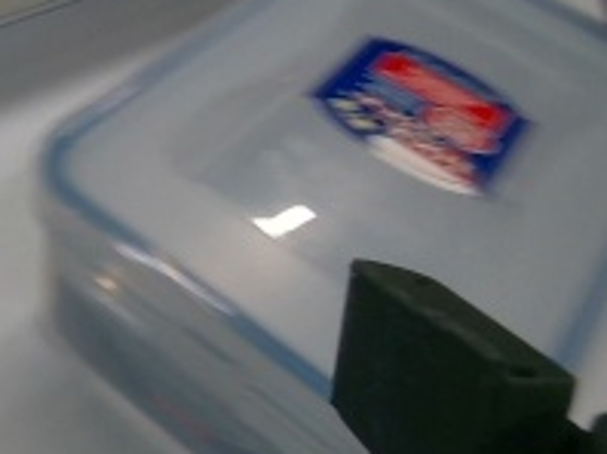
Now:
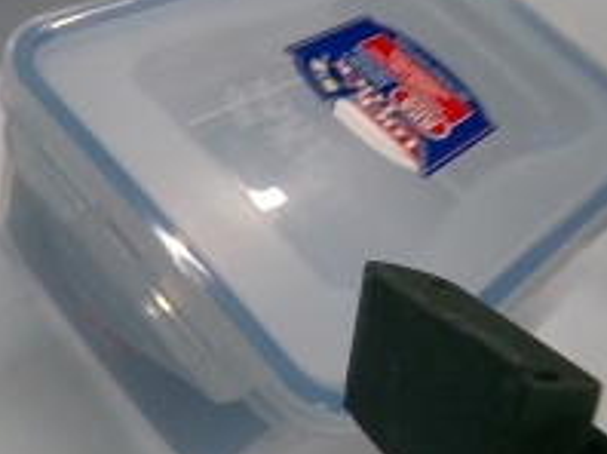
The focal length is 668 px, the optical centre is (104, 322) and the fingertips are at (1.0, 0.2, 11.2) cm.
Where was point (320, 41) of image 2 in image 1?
[335, 77]
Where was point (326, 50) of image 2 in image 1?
[340, 84]
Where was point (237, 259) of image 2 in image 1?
[272, 301]
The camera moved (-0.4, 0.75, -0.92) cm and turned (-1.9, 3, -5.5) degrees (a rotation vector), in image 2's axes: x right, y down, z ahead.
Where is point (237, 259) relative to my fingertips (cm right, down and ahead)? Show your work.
Same point in image 1: (272, 301)
Lens distortion: small
Without the rotation = (272, 301) rotated by (1.9, -3, 5.5) degrees = (238, 294)
Parallax in y = 294 − 259 = 35 px
Pixels from centre = 294 − 322 = -28 px
Depth = (focal length × move down − pixels from centre × move ahead) ÷ parallax = (668 × 0.75 − (-28) × (-0.92)) ÷ 35 = (501 − 25.76) ÷ 35 = 475.24 ÷ 35 = 13.6 cm
Right of the camera = (x − centre x) × depth ÷ focal length = (237 − 104) × 13.6 ÷ 668 = 2.7 cm
Down from the camera = (y − centre y) × depth ÷ focal length = (259 − 322) × 13.6 ÷ 668 = -1.3 cm
From the fingertips = (right, down, depth) − fingertips = (2.7, -1.3, 13.6) − (1.0, 0.2, 11.2) = (1.7, -1.5, 2.4) cm
Between the fingers? no
